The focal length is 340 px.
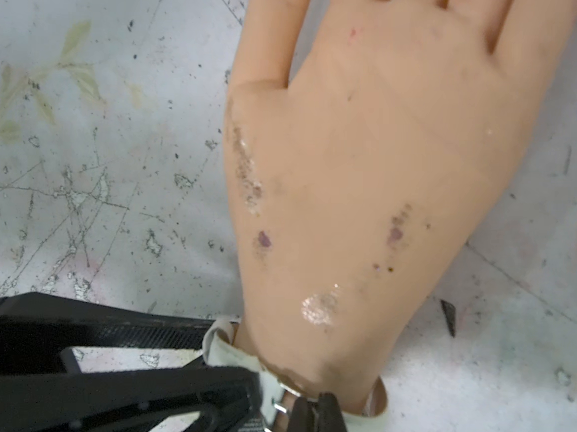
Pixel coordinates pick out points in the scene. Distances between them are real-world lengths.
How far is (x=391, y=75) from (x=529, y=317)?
84 millimetres

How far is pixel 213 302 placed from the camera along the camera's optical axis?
0.17 metres

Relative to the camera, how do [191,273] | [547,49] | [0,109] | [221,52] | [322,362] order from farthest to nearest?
[0,109] > [191,273] > [221,52] > [322,362] > [547,49]

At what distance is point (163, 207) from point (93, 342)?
0.07 meters

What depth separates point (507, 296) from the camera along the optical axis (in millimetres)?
105

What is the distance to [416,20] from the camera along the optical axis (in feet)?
0.26

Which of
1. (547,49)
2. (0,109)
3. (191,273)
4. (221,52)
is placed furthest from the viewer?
(0,109)

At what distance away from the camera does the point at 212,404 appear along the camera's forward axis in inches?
4.10

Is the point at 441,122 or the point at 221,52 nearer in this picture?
the point at 441,122

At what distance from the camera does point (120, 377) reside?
96mm

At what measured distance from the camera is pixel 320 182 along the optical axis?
89mm

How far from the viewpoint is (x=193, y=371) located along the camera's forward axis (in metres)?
0.10

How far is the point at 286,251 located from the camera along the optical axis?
94 mm

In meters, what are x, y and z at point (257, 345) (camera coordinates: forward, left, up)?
(0.110, 0.010, -0.039)

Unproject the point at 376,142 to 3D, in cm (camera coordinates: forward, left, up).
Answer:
(8.4, -2.2, 1.7)

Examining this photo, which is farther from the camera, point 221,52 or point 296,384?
point 221,52

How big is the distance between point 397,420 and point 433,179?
9.5cm

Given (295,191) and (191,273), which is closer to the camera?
(295,191)

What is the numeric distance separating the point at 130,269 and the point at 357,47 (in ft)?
0.54

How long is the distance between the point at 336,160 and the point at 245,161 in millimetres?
27

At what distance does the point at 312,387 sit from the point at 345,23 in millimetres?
96

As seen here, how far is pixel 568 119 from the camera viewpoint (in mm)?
93

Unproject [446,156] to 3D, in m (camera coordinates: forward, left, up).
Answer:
(0.080, -0.039, 0.013)
